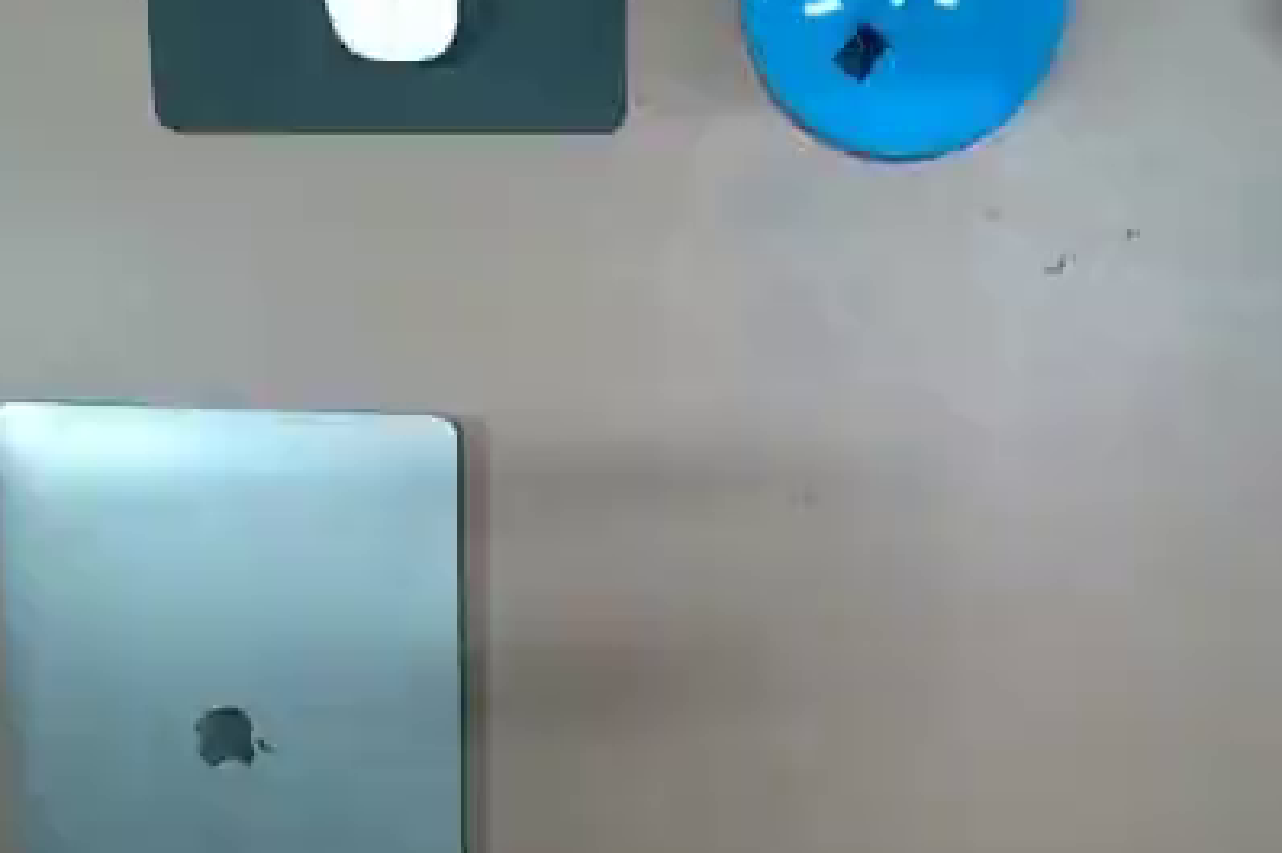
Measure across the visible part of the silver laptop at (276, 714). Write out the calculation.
Real size: about 21.5 cm
Edges: (15, 719), (463, 712)
Apparent size = sqrt((463 - 15)^2 + (719 - 712)^2) = 448 px
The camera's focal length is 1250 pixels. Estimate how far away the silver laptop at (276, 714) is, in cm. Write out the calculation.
Distance from the camera = focal length * real size / apparent size = 1250 * 21.5 / 448 = 60.0 cm
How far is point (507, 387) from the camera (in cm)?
56.2
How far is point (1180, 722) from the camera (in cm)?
58.3
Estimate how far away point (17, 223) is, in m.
0.553
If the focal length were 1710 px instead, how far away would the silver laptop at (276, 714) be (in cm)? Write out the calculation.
Distance from the camera = focal length * real size / apparent size = 1710 * 21.5 / 448 = 82.1 cm
